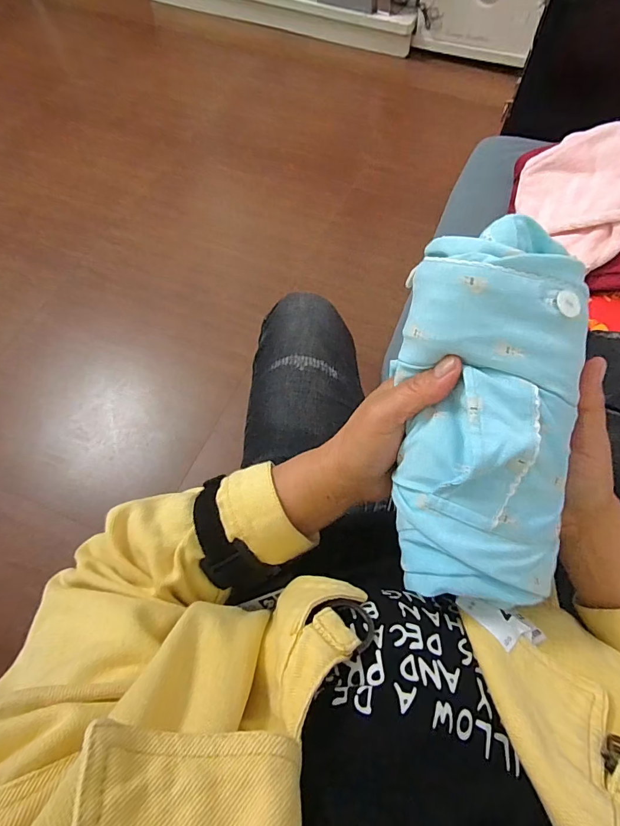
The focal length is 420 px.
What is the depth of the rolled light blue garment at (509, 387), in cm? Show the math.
Edges: (509, 215), (455, 596)
Physical span: about 22.5 cm
Span in the image = sqrt((509 - 455)^2 + (596 - 215)^2) = 385 px
Depth = focal length * physical span / span in the image = 420 * 22.5 / 385 = 24.5 cm
